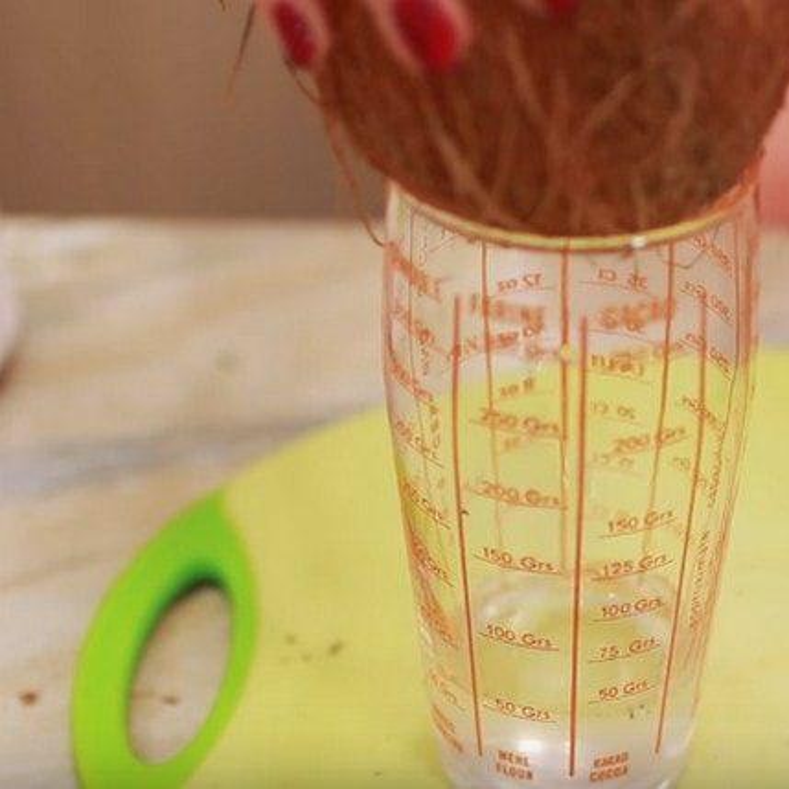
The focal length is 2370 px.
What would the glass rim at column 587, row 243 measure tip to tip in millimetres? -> From one end to the other, the glass rim at column 587, row 243 is roughly 79 mm.
